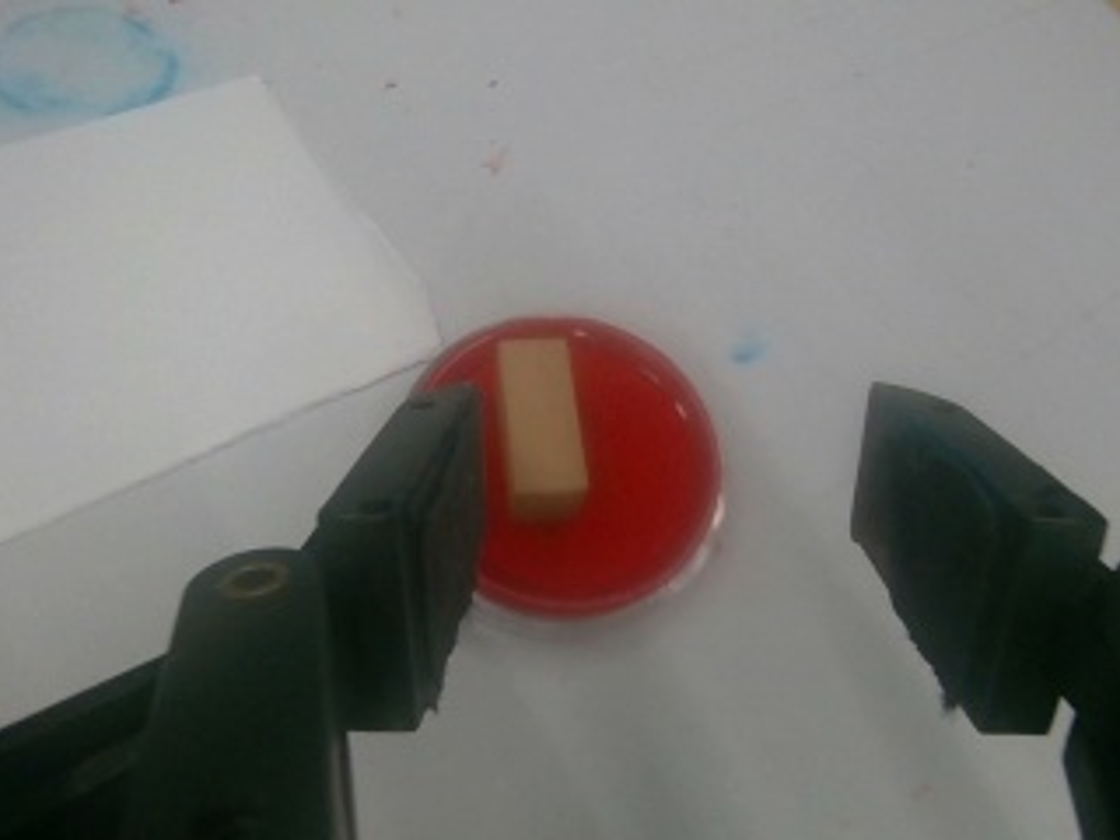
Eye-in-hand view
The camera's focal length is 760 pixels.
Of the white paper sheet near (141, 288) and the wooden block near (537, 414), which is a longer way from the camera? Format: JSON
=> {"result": "white paper sheet"}
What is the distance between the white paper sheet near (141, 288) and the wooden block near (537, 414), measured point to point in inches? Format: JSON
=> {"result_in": 5}
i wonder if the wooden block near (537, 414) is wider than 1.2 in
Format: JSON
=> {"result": false}
